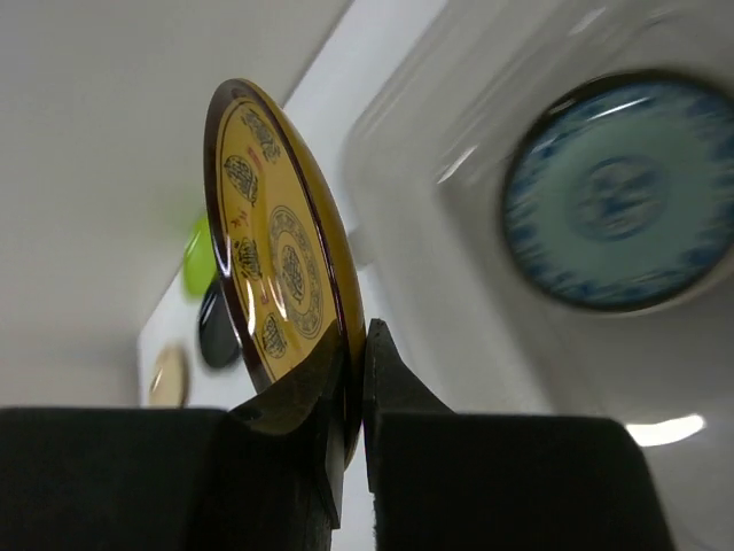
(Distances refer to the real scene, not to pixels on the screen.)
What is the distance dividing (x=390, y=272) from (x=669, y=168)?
24.3cm

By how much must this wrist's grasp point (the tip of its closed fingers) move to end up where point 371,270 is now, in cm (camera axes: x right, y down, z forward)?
(0.0, -2.1, 30.2)

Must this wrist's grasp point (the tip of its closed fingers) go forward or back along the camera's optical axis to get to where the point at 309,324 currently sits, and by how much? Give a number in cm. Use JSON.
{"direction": "forward", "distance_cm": 3.4}

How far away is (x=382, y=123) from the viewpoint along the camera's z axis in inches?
18.53

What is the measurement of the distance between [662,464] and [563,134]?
206 mm

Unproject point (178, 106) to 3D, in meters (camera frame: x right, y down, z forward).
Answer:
(-0.273, -0.228, 0.613)

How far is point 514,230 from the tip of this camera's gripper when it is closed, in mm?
198

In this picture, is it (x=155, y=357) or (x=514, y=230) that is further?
(x=155, y=357)

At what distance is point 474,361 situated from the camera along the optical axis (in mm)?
349

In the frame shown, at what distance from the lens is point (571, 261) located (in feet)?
0.926

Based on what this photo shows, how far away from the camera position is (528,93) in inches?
13.70

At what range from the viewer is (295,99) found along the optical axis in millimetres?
610

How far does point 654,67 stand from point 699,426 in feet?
0.715

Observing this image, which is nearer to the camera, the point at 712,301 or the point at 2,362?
the point at 712,301

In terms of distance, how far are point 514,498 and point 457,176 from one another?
376mm

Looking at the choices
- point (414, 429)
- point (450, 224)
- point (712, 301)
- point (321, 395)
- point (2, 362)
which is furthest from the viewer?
point (2, 362)

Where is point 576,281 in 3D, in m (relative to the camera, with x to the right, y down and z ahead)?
(0.124, 0.006, 0.280)

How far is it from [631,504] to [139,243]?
34.69 inches

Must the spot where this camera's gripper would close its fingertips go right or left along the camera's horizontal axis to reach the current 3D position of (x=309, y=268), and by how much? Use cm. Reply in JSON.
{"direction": "left", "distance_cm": 2.0}

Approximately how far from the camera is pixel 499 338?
1.105 feet

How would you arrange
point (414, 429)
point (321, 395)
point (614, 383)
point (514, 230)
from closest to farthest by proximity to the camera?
point (414, 429) < point (321, 395) < point (614, 383) < point (514, 230)

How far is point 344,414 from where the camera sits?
0.323 feet

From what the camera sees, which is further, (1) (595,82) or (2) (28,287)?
(2) (28,287)

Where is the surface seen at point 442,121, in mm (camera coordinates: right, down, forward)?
(59, -138, 409)

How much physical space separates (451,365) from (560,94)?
222mm

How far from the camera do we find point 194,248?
75.5 centimetres

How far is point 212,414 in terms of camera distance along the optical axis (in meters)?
0.034
